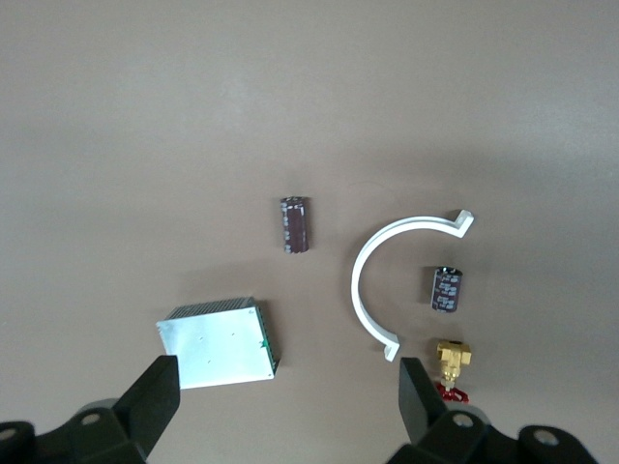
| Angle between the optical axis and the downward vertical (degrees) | 16° |
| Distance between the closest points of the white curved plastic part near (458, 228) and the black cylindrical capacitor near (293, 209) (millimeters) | 56 mm |
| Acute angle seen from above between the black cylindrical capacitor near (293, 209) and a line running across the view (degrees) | 86° |
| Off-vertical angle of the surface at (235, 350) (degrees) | 90° |
